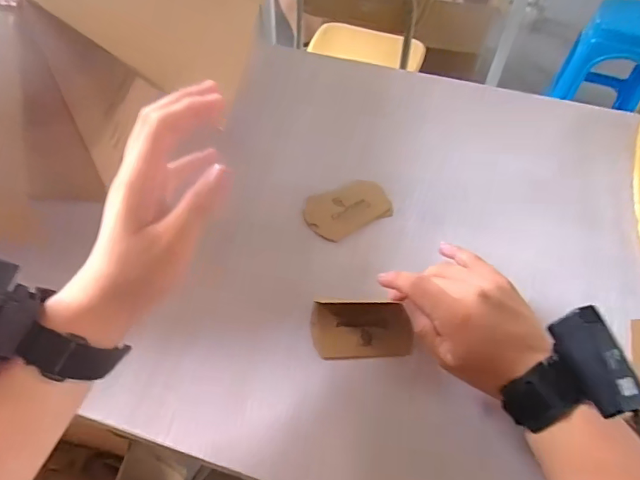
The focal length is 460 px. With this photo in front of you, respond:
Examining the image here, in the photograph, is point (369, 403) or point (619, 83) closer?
point (369, 403)

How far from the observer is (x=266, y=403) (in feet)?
1.287

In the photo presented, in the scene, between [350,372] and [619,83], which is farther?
[619,83]

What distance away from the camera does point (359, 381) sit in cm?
40.6

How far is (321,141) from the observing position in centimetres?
61.5

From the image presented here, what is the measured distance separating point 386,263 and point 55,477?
69.2 cm

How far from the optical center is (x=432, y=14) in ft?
7.105

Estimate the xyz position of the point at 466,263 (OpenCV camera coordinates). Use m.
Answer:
(0.130, 0.020, 0.409)

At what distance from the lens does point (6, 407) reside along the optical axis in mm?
264

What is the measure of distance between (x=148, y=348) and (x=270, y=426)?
0.133m

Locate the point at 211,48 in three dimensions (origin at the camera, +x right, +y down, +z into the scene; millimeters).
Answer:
(-114, -200, 482)

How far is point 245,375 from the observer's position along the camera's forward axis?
16.23 inches

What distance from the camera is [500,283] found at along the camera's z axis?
1.237 ft

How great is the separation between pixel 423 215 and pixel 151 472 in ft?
1.604

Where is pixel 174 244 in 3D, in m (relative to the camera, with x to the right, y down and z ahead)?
(-0.089, 0.003, 0.281)

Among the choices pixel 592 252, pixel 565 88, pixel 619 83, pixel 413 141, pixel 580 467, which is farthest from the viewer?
pixel 619 83

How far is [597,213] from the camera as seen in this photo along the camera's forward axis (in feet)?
1.755

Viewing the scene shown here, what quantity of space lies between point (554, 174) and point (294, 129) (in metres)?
0.337

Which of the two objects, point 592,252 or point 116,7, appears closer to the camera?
point 116,7

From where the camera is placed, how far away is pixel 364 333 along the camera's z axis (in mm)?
429

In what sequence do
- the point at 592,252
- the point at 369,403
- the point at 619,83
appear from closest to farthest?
the point at 369,403 → the point at 592,252 → the point at 619,83

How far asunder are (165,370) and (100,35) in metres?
0.296

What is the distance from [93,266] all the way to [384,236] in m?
0.294
